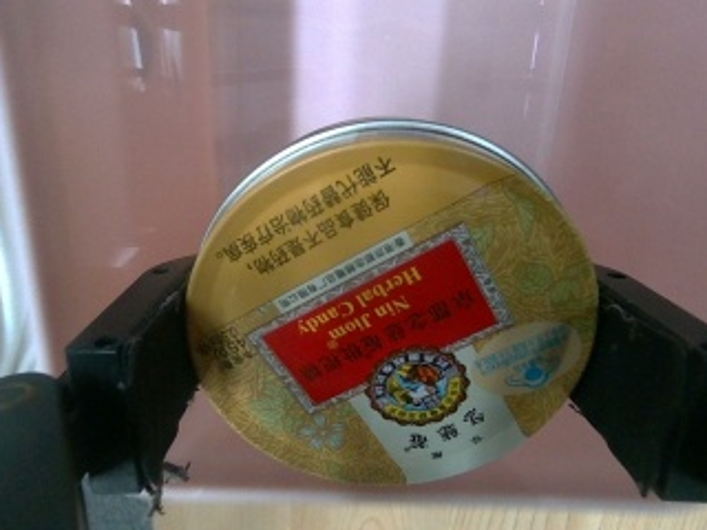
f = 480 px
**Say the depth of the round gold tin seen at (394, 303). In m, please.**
Around 0.079 m.

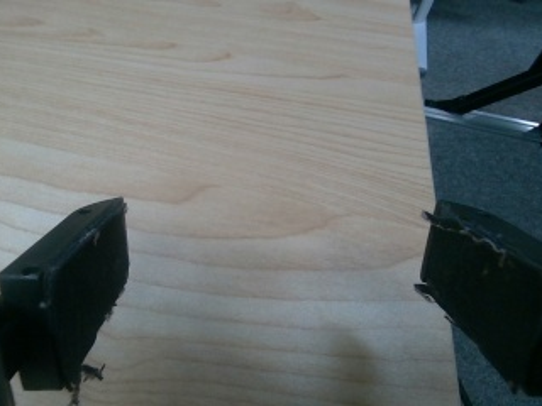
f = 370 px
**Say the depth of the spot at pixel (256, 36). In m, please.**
Around 0.230 m.

